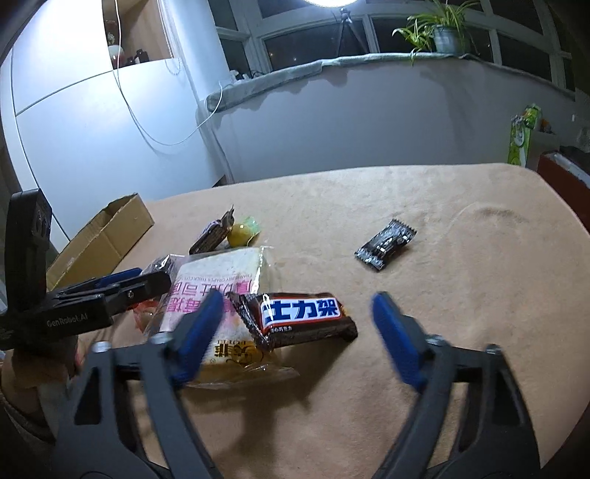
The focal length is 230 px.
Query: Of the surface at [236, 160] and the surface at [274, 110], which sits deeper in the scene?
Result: the surface at [236, 160]
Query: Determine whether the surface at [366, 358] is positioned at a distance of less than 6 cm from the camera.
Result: no
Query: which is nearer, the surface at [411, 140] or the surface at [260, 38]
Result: the surface at [411, 140]
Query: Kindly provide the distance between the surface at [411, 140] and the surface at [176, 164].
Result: 74.9 cm
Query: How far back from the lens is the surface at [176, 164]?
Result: 62.2 cm
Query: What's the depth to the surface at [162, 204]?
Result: 42.1 cm
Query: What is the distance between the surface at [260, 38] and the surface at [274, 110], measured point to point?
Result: 94.0 cm
